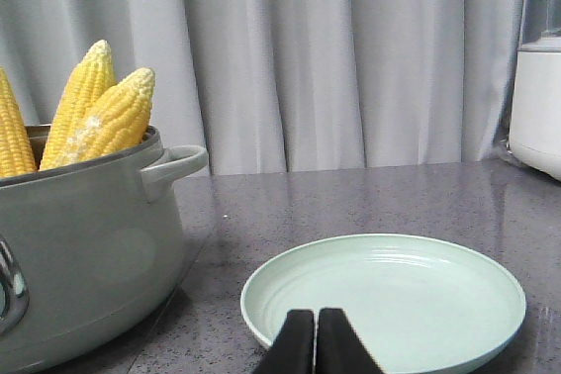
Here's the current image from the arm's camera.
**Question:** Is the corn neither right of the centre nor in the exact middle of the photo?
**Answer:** Yes.

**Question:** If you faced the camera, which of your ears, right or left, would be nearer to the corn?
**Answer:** Right.

